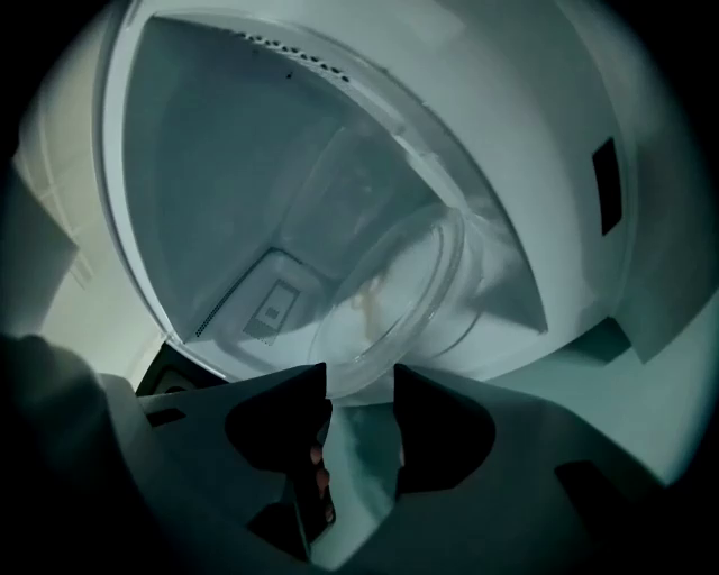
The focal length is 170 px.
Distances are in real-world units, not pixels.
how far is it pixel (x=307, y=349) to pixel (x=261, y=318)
97mm
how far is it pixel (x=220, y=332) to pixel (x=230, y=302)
53mm
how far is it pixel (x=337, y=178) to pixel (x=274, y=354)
294mm
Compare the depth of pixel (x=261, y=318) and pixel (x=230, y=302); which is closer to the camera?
Pixel (x=230, y=302)
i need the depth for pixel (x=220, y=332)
195mm
